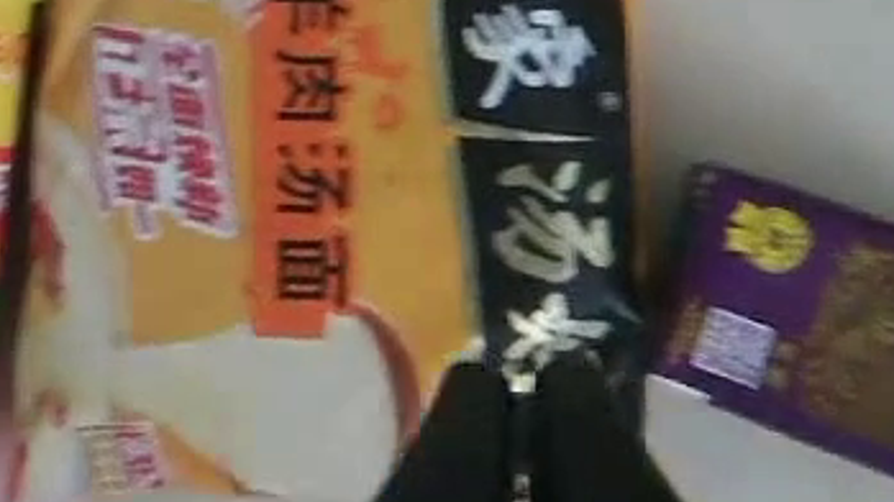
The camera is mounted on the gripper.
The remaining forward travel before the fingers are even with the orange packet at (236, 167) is 13.4 cm.
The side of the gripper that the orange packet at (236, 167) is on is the left.
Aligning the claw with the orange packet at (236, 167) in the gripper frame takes 5.9 cm left and 2.8 cm down.
